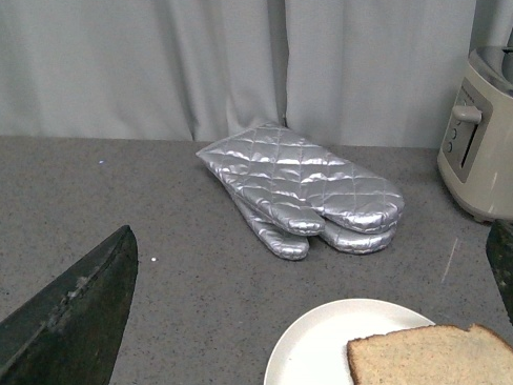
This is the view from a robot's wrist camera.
Q1. Vertically, in the gripper's view, how far is the bread from the jaws' center line? No need to be exact.
A1. Nudge it 267 millimetres down.

Q2. What's the forward offset of the bread from the fingertips along the tool axis? No need to be exact.
A2. Roughly 142 millimetres.

Q3. The gripper must shift which way to line up with the bread, left or right?
A3. Easy: right.

